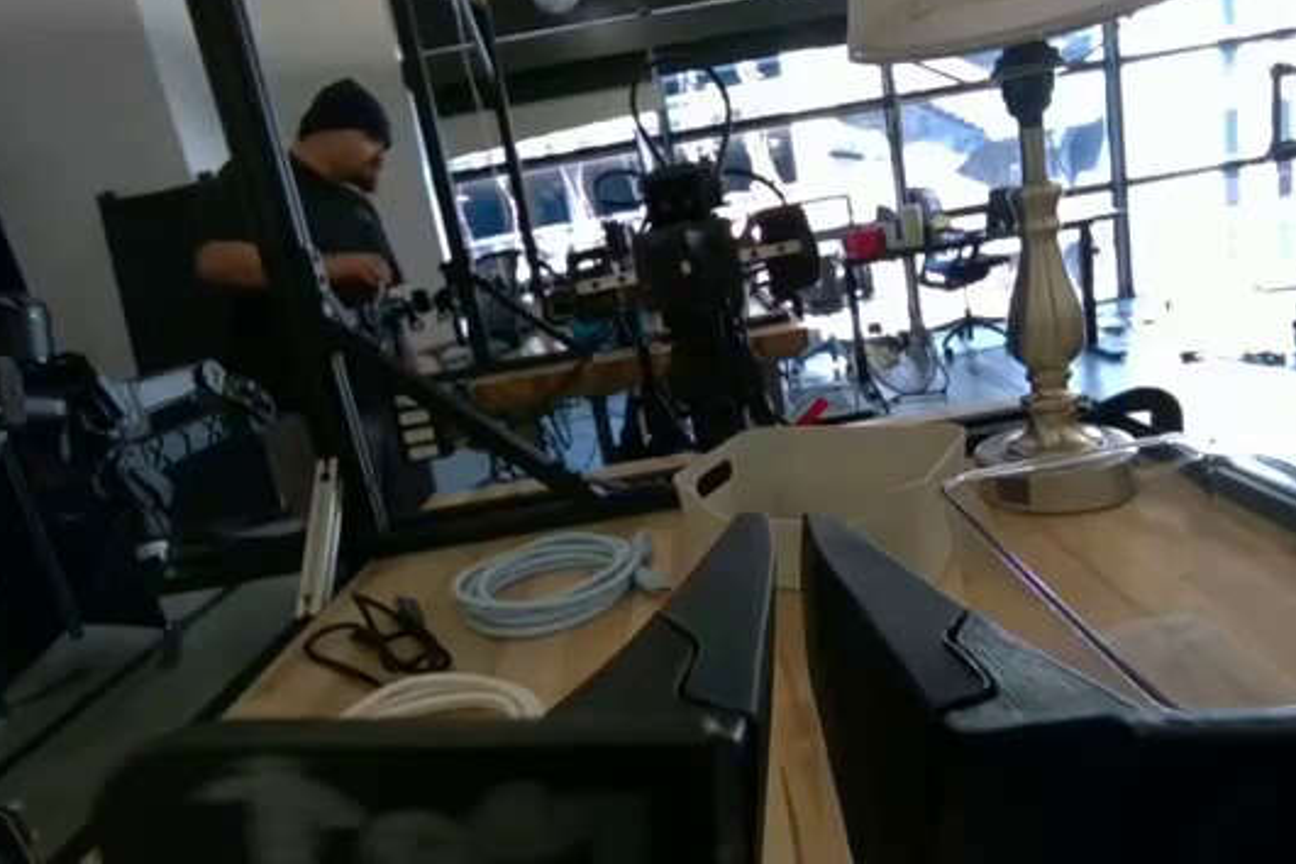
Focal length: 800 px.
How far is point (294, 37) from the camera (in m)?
3.893
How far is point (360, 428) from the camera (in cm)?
75.4
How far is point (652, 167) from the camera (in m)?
0.638
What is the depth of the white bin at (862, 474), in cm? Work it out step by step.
Real size ≈ 18.8 cm
Edge pixels: (685, 510), (943, 505)
Apparent size = √((943 - 685)² + (510 - 505)²) = 258 px
Distance from the camera = focal length · real size / apparent size = 800 · 18.8 / 258 = 58.3 cm
